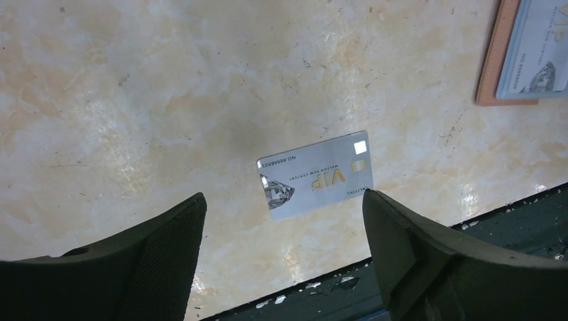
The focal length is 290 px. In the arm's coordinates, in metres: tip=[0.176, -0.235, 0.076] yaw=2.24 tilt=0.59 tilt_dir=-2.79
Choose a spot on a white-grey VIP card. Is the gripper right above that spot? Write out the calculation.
White-grey VIP card: at (316, 175)
Going straight down, the gripper lands at: (270, 159)
Gap right in the image ≈ 0.035 m
Gap up in the image ≈ -0.015 m
Image right, in the arm's axes = (cos(yaw), sin(yaw)) = (cos(2.24), sin(2.24)) = (-0.620, 0.784)
Image up, in the arm's axes = (-sin(yaw), cos(yaw)) = (-0.784, -0.620)
Move = gap right × image right + gap up × image up = 0.035 × (-0.620, 0.784) + (-0.015) × (-0.784, -0.620) = (-0.010, 0.037) m
New position = tip + move = (0.176, -0.235) + (-0.010, 0.037) = (0.166, -0.198) m
Length of the move = √((-0.010)² + 0.037²) = 0.038 m
Lined up (within 0.02 m)? 0.038 ≥ 0.02, so no
